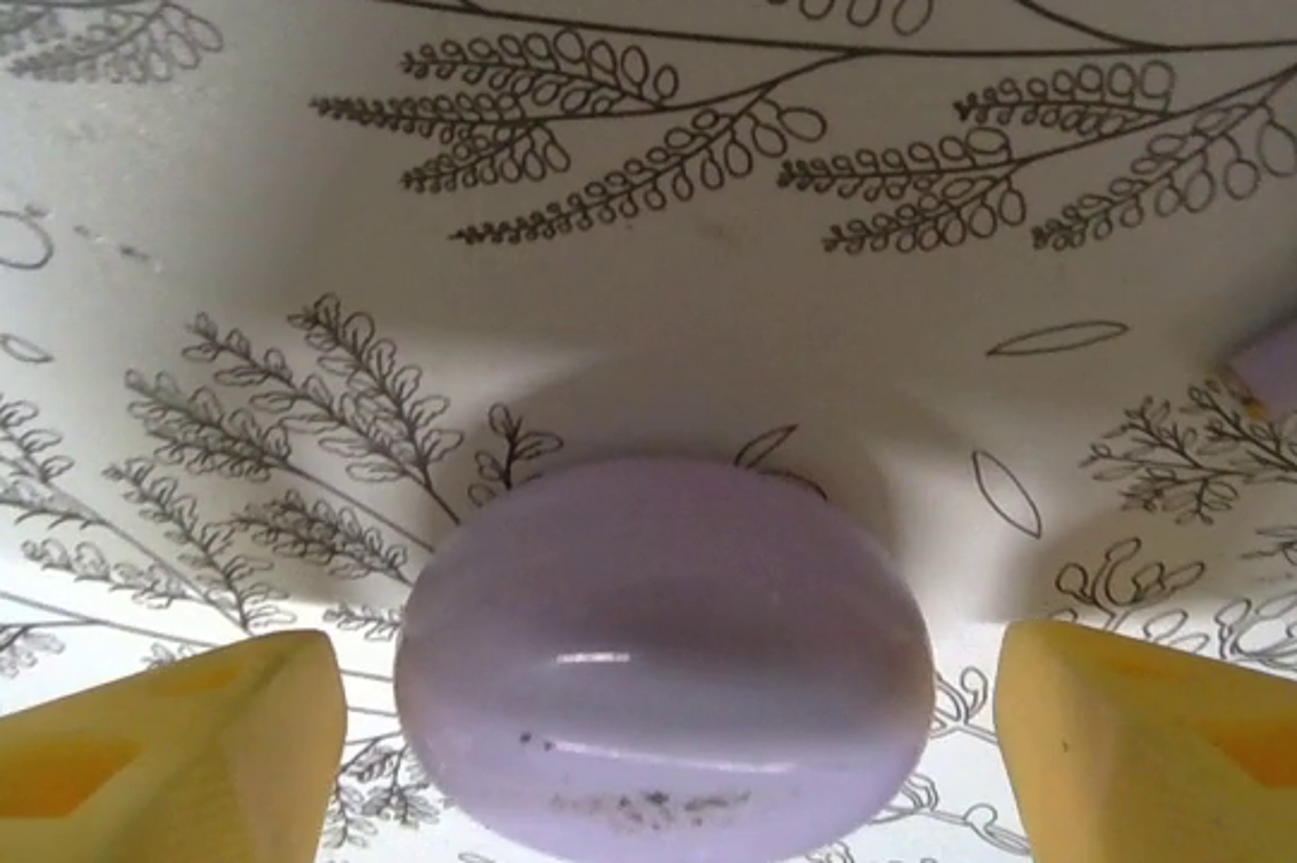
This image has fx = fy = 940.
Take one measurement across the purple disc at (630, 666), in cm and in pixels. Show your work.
Actual span ≈ 4.6 cm
Endpoints: (396, 666), (931, 666)
Apparent span = 931 − 396 = 535 px
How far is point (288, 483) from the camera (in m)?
0.089
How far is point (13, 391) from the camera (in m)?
0.083
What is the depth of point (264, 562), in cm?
9.7
